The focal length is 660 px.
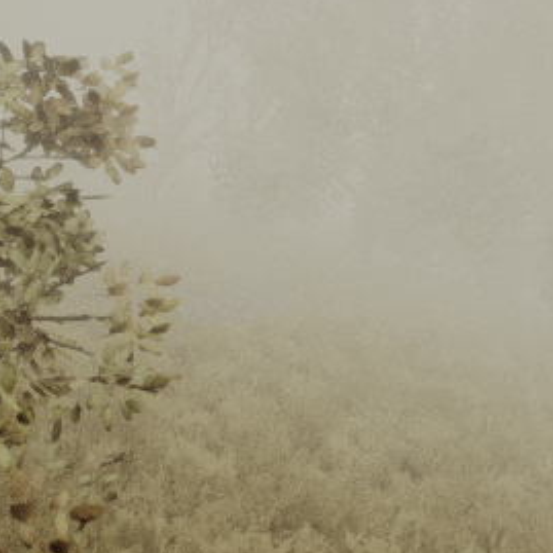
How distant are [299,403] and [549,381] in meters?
8.29

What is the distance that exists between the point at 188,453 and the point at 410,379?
5.80 metres

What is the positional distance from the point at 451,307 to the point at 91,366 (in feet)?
47.0

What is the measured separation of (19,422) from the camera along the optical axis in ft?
10.3

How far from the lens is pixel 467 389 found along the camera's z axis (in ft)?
34.3

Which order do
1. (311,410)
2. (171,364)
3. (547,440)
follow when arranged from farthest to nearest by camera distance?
1. (547,440)
2. (171,364)
3. (311,410)

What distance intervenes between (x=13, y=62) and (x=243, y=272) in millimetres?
16169

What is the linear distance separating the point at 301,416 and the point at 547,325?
16.6 metres

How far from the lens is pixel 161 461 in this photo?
19.9ft

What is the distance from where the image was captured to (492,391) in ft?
37.2

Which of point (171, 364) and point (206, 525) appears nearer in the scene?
point (206, 525)

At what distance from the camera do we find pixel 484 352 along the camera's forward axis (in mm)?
14251

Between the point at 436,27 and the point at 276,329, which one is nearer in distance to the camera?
the point at 276,329

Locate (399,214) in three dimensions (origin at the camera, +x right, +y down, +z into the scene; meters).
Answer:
(4.64, -2.23, 24.12)

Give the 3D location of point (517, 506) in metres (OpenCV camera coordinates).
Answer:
(2.63, 2.51, 6.88)

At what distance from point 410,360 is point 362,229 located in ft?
48.5

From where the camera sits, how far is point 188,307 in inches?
547

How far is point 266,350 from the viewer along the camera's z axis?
11094mm

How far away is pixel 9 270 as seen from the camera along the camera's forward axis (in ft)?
17.7

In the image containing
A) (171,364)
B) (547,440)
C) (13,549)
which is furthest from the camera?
(547,440)

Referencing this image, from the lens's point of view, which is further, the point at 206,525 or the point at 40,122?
the point at 206,525

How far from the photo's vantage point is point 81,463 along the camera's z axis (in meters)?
6.24

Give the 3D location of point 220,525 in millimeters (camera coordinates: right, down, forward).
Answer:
(-443, 2079, 5446)
